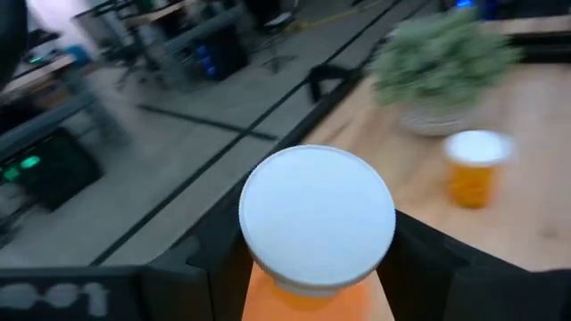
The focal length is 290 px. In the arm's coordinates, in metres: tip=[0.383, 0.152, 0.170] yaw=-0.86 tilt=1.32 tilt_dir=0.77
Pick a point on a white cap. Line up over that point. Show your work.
White cap: at (308, 290)
Spot straight below the gripper: (314, 213)
Error right in the picture ≈ -0.002 m
Error up in the picture ≈ -0.035 m
Picture right, in the arm's axes = (cos(yaw), sin(yaw)) = (cos(-0.86), sin(-0.86)) = (0.652, -0.758)
Picture up, in the arm's axes = (-sin(yaw), cos(yaw)) = (0.758, 0.652)
Move = error right × picture right + error up × picture up = -0.002 × (0.652, -0.758) + (-0.035) × (0.758, 0.652) = (-0.028, -0.021) m
Goal = tip + move = (0.383, 0.152) + (-0.028, -0.021) = (0.355, 0.131) m
Length of the move = √((-0.028)² + (-0.021)²) = 0.035 m
Lined up before moving (within 0.02 m)? 0.035 ≥ 0.02, so no
